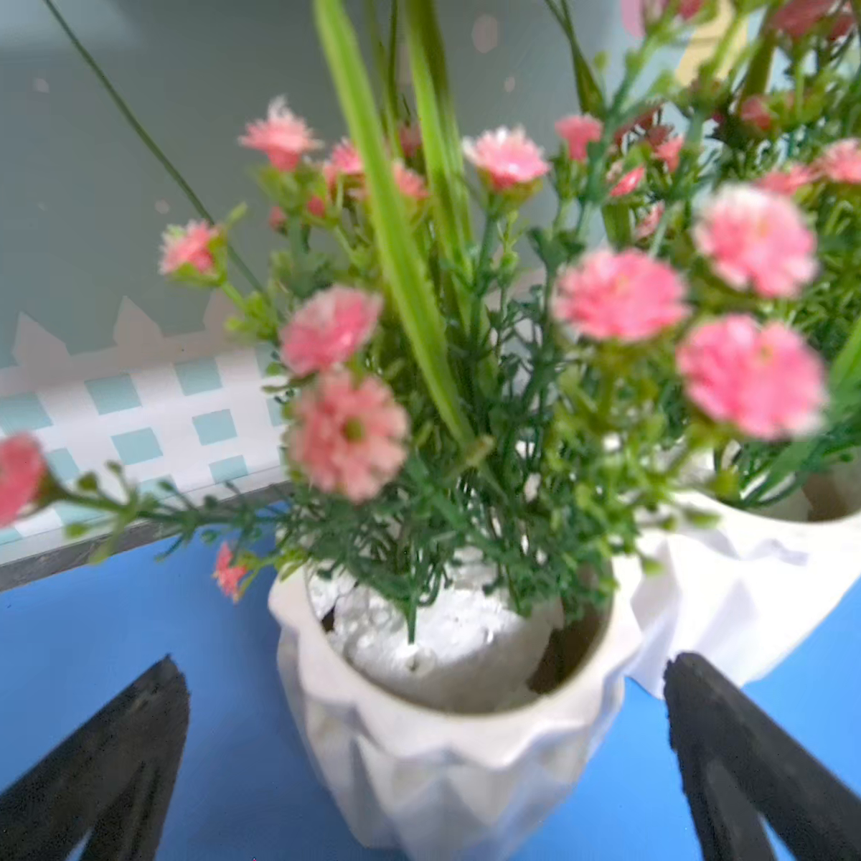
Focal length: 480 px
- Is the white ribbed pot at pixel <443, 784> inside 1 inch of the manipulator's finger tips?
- Yep
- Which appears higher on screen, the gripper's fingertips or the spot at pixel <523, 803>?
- The gripper's fingertips
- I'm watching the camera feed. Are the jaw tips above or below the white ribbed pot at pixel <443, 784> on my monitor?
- Above
